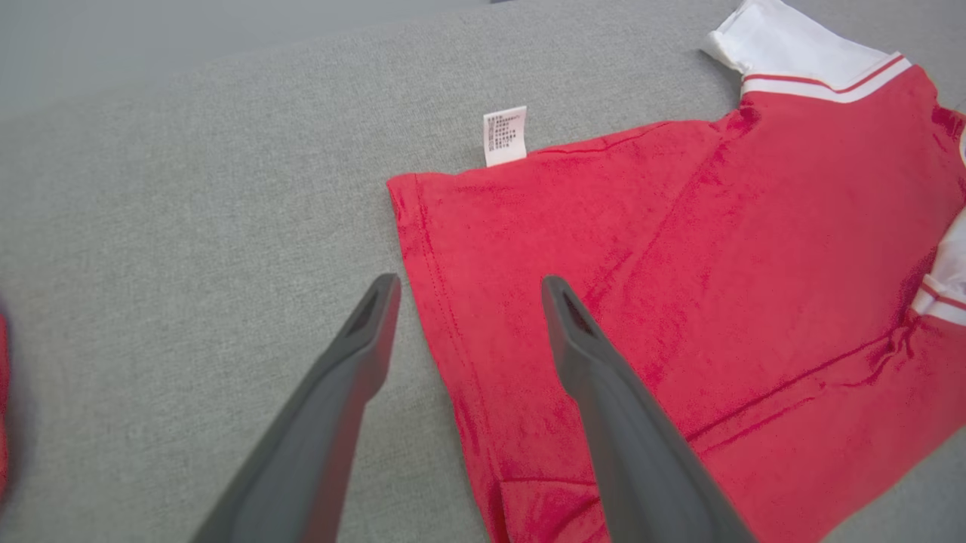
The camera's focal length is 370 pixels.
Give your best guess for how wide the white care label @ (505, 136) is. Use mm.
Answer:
26
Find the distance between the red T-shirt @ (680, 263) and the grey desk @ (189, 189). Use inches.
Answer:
11.7
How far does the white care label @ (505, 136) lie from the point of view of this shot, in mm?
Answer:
228
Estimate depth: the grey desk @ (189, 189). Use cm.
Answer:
22.3
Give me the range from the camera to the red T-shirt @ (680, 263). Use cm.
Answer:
20.9
